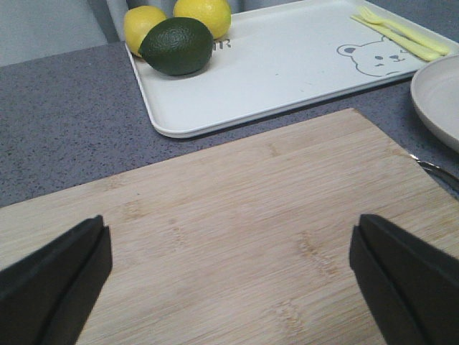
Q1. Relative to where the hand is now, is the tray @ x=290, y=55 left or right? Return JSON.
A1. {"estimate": "right"}

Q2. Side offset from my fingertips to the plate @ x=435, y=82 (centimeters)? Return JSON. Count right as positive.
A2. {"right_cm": 22.1}

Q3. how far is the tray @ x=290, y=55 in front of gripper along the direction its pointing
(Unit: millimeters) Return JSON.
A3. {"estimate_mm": 377}

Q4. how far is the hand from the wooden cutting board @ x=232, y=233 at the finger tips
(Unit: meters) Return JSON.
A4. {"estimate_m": 0.125}

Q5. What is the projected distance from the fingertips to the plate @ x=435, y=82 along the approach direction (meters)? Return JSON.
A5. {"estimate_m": 0.280}

